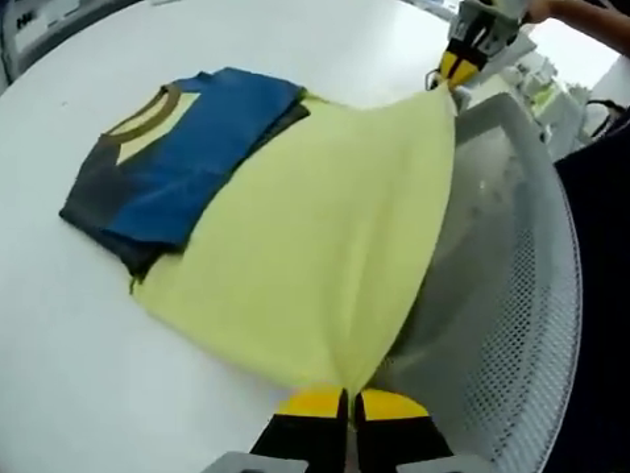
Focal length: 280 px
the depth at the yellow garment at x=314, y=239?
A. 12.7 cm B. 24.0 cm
B.
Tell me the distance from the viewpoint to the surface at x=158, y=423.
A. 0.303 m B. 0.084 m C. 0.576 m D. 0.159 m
D.
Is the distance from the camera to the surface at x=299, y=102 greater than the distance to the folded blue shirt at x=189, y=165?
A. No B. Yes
B.
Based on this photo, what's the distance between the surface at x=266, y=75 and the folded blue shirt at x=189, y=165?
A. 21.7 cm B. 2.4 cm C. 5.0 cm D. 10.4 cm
A.
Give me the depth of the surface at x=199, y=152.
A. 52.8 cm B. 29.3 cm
B.
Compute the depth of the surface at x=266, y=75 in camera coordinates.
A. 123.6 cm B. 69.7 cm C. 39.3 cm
C.
